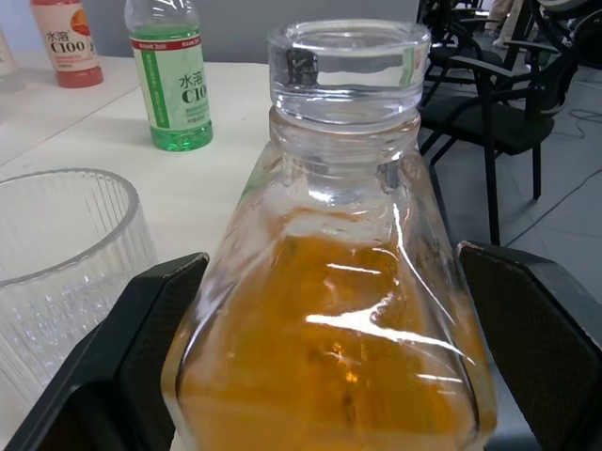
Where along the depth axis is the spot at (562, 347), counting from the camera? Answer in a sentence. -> In camera coordinates, the spot at (562, 347) has a depth of 61 millimetres.
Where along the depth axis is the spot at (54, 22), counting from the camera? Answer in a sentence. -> In camera coordinates, the spot at (54, 22) has a depth of 480 millimetres.
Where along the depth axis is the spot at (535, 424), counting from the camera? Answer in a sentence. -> In camera coordinates, the spot at (535, 424) has a depth of 69 millimetres.
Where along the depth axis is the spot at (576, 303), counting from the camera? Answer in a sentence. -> In camera coordinates, the spot at (576, 303) has a depth of 63 millimetres.
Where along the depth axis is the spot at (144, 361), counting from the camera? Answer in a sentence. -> In camera coordinates, the spot at (144, 361) has a depth of 61 millimetres.
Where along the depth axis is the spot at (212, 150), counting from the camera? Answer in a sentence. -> In camera coordinates, the spot at (212, 150) has a depth of 378 millimetres.
